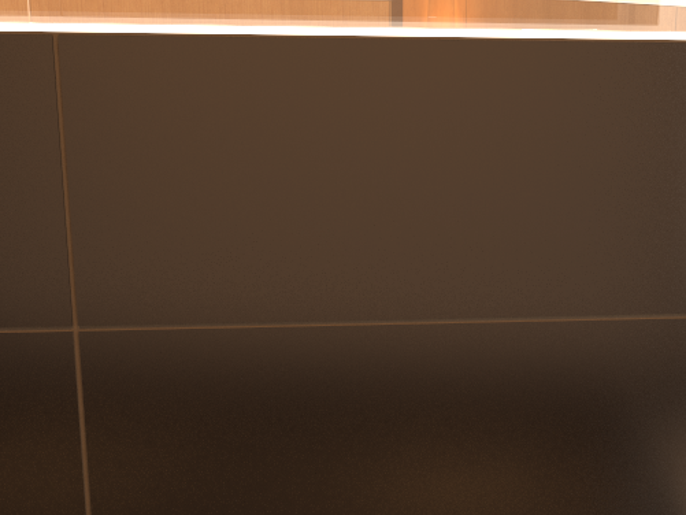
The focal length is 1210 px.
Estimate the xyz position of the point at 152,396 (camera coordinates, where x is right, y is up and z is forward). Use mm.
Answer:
(-349, -258, 2273)

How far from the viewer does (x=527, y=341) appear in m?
2.29

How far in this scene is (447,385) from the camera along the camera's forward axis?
2.30 m

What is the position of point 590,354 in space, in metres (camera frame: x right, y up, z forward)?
(0.48, -0.19, 2.30)

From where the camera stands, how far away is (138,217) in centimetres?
220

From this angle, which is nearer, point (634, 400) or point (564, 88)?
point (564, 88)

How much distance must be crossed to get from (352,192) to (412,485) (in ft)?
1.93

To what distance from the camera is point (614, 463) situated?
2354mm

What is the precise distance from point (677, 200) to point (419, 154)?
1.63 ft

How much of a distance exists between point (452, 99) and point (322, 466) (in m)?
0.74

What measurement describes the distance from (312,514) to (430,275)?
1.71 ft

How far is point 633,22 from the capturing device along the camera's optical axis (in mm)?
2170

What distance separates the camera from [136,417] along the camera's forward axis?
2.28 metres

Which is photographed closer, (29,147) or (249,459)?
(29,147)

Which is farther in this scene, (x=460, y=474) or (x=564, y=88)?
(x=460, y=474)

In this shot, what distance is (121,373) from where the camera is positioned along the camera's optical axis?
2259mm

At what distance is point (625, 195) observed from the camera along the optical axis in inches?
88.0

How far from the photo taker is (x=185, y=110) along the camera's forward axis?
216 centimetres

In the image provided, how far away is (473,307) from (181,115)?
631 millimetres

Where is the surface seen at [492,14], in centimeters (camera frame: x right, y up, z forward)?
(26, 43, 215)

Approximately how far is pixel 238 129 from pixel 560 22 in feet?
1.97
